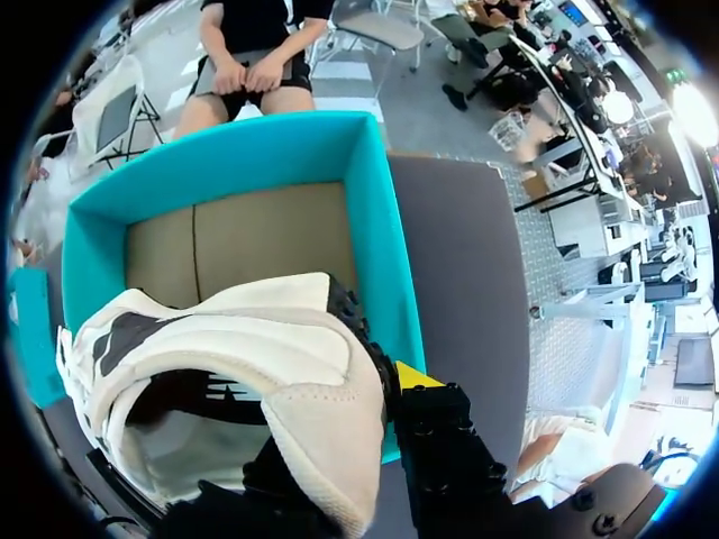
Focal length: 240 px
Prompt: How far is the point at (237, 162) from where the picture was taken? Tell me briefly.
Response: About 188 mm from the camera.

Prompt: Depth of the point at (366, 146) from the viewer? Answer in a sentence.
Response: It's roughly 188 mm from the lens.

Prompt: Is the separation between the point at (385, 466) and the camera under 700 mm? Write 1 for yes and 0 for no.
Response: 1

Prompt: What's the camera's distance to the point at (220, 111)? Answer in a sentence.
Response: The camera is 465 mm from the point at (220, 111).

